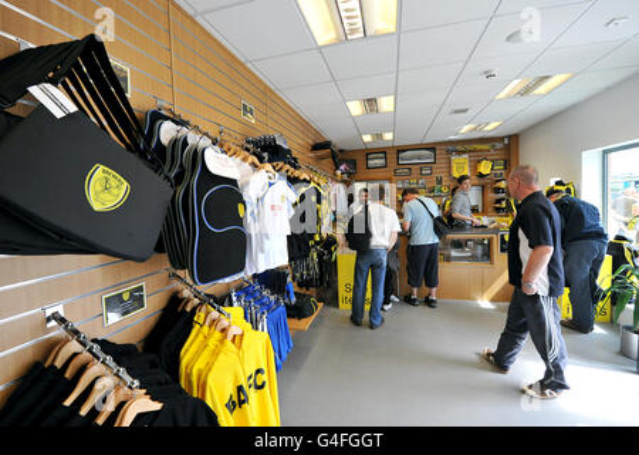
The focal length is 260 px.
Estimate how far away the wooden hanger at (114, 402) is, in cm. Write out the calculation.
Edge pixels: (97, 402), (152, 402)
True size ≈ 18.5 cm
Size in the image = 152 - 97 = 55 px
Distance = focal length · true size / size in the image = 260 · 18.5 / 55 = 87.5 cm
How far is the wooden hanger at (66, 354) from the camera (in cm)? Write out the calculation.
Edge pixels: (52, 364), (79, 344)
True size ≈ 13.0 cm
Size in the image = √((79 - 52)² + (364 - 344)²) = 34 px
Distance = focal length · true size / size in the image = 260 · 13.0 / 34 = 99.4 cm
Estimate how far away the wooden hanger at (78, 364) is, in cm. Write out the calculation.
Edge pixels: (64, 375), (89, 354)
True size ≈ 12.1 cm
Size in the image = √((89 - 64)² + (375 - 354)²) = 33 px
Distance = focal length · true size / size in the image = 260 · 12.1 / 33 = 95.3 cm
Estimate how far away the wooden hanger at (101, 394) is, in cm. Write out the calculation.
Edge pixels: (108, 374), (86, 415)
True size ≈ 15.2 cm
Size in the image = √((108 - 86)² + (415 - 374)²) = 47 px
Distance = focal length · true size / size in the image = 260 · 15.2 / 47 = 84.1 cm
